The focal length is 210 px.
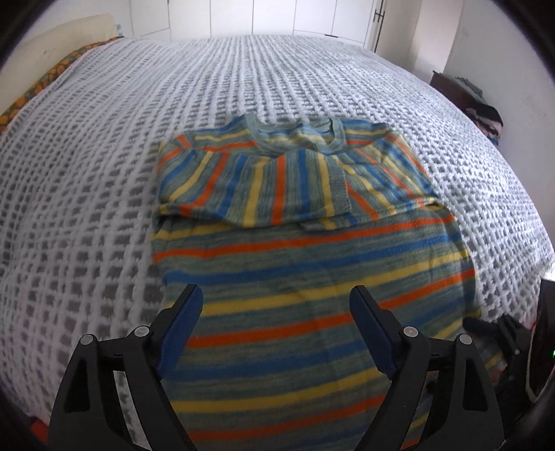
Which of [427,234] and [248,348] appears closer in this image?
[248,348]

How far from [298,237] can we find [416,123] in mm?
439

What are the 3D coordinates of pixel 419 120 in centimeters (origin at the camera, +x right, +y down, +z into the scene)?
(36.0, -27.9, 38.8)

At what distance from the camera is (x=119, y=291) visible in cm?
16.3

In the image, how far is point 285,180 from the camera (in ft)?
0.79

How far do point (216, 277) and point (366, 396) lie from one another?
16.2 cm

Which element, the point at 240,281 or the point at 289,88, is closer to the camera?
the point at 240,281

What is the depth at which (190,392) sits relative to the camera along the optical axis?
0.12 metres

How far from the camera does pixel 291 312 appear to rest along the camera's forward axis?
0.16 meters

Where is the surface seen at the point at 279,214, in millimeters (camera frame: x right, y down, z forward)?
(4, -17, 213)

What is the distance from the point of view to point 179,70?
0.50 meters

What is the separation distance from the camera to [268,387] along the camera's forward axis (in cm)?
12.5

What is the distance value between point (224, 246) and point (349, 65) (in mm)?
845

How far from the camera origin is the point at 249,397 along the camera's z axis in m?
0.12

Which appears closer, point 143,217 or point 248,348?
point 248,348

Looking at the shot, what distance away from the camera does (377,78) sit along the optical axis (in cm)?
55.1

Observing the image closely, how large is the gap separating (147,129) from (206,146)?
6.11 inches

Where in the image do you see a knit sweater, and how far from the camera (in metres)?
[312, 277], 0.179 metres

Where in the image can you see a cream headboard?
(52, 45)
